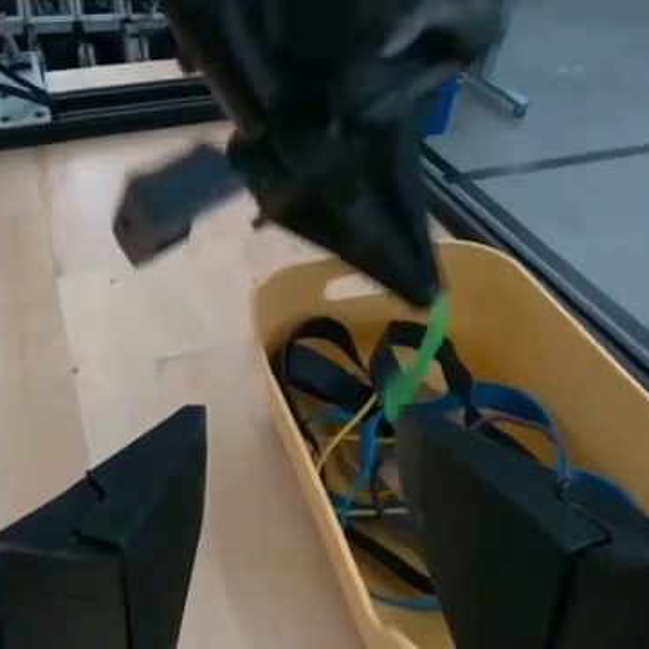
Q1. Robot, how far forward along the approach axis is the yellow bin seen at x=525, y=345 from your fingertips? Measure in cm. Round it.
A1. 18

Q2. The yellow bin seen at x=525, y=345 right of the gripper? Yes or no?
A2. yes

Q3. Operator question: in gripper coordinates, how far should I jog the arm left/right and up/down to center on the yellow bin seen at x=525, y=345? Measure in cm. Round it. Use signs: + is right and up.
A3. (13, -6)

